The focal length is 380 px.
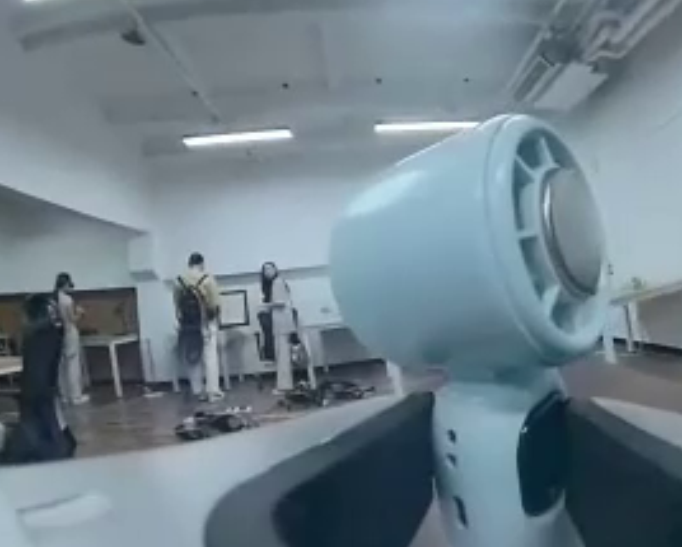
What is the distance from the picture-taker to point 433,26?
3.207 metres

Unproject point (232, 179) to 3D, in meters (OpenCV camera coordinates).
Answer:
(-1.598, -1.302, 5.780)

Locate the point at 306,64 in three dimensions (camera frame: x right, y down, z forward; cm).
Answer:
(-49.4, -220.7, 399.3)

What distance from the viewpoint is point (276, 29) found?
3.425 meters

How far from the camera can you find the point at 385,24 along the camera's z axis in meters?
3.232

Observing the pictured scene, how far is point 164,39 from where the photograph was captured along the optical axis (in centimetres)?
345.9

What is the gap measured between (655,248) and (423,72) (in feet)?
10.549

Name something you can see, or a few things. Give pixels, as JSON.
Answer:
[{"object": "fan", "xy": [484, 253]}]

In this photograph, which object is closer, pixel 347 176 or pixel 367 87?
pixel 367 87

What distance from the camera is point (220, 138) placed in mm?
4359

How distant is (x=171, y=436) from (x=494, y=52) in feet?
16.216

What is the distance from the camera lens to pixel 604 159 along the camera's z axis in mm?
3340

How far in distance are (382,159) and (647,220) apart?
3.791 m

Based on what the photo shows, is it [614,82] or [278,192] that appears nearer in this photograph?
[614,82]

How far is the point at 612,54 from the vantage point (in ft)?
7.629

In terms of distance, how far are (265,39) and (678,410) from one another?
4.232 m

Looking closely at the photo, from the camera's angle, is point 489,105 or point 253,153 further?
point 253,153

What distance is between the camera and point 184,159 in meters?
5.866
